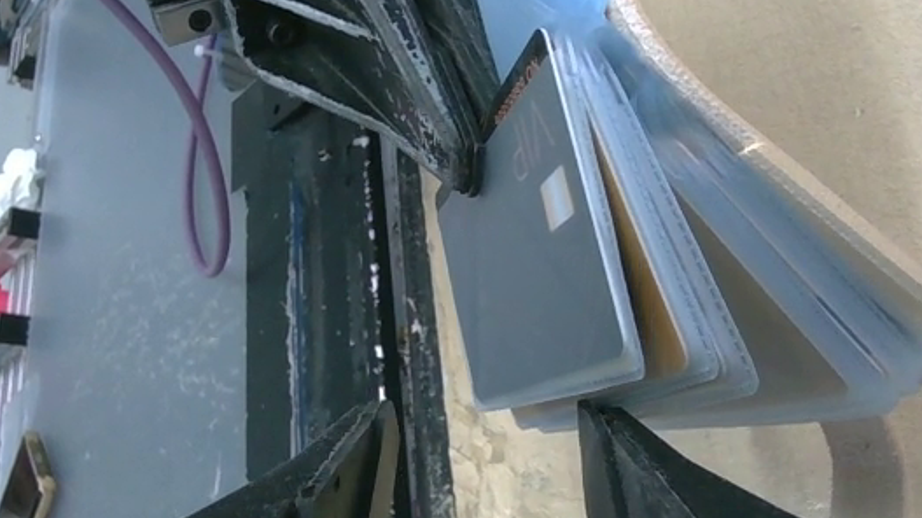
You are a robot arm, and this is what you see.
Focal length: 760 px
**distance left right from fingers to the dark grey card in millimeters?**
right 8

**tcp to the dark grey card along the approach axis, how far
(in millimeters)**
22

